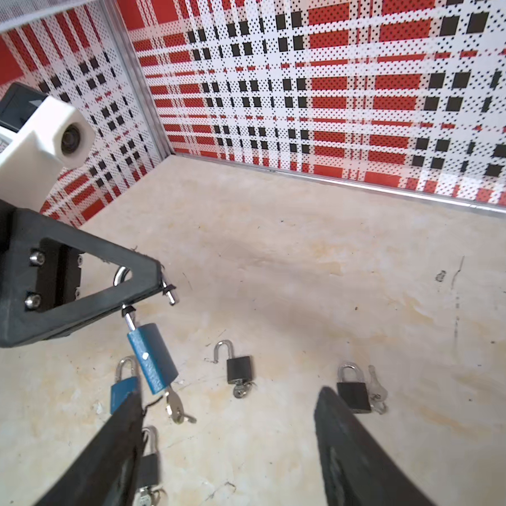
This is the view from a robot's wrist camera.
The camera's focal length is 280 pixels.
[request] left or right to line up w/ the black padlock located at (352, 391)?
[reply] Right.
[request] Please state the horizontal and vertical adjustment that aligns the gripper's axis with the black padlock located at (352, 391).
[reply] Right: 0.145 metres, then down: 0.193 metres.
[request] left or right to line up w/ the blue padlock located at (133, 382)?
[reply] Left.
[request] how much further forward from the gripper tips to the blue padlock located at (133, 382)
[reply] 0.209 metres.
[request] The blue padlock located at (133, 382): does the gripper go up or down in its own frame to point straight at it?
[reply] Down.
